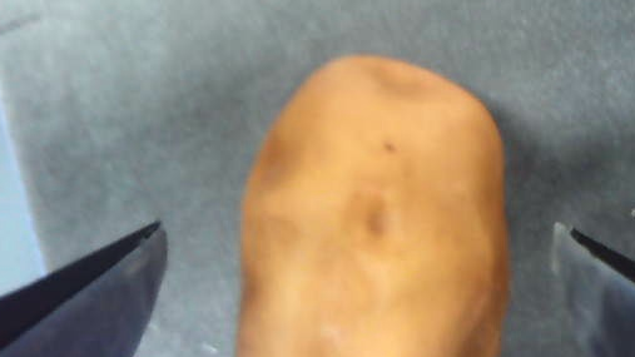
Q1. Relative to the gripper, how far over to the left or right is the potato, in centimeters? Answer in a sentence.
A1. The horizontal offset in the image from the tool tip to the potato is 0.1 cm to the right.

